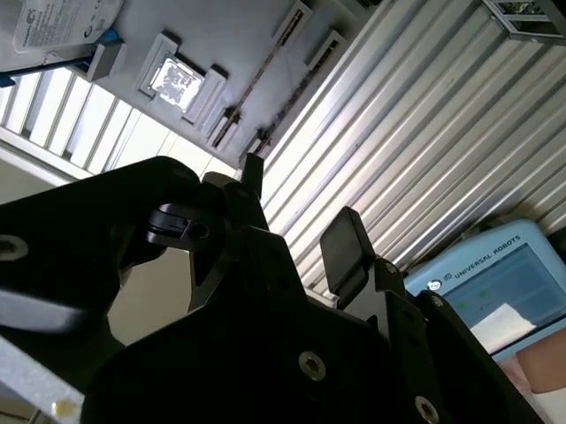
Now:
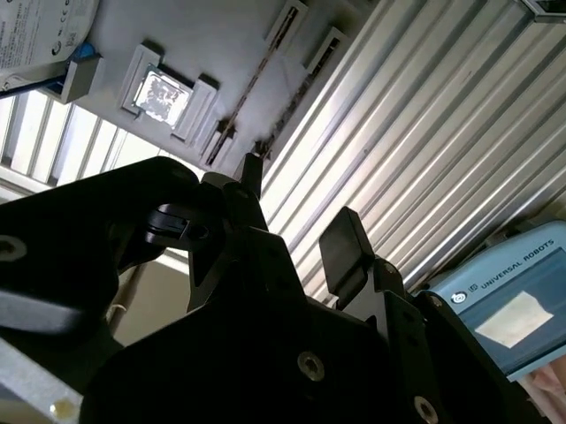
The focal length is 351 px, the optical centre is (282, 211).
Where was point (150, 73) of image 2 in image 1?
[168, 60]
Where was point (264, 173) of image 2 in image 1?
[264, 159]
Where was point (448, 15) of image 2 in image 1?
[435, 27]
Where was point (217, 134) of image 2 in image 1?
[224, 119]
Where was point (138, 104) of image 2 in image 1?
[154, 87]
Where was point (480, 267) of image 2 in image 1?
[454, 257]
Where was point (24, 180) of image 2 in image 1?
[40, 152]
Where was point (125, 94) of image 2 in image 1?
[143, 78]
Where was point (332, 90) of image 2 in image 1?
[330, 87]
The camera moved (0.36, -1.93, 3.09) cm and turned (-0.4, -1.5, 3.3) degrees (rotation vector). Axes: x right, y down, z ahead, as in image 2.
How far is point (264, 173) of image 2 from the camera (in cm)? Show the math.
In image 1: (264, 159)
Lens distortion: small
With the camera's turn undone = (264, 159) rotated by (0.4, 1.5, -3.3) degrees = (270, 157)
Shift in y = 157 - 173 = -16 px
Pixels from centre = 157 - 211 = -54 px
Depth = (focal length × move down - pixels from centre × move ahead) / shift = (351 × (-1.93) - (-54) × 3.09) / (-16) = (-677.43 - (-166.86)) / (-16) = -510.57 / (-16) = 31.9 cm
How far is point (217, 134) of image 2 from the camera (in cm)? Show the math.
In image 1: (224, 119)
Lens distortion: small
With the camera's turn undone = (224, 119) rotated by (0.4, 1.5, -3.3) degrees = (228, 120)
Shift in y = 120 - 134 = -14 px
Pixels from centre = 120 - 211 = -91 px
Depth = (focal length × move down - pixels from centre × move ahead) / shift = (351 × (-1.93) - (-91) × 3.09) / (-14) = (-677.43 - (-281.19)) / (-14) = -396.24 / (-14) = 28.3 cm
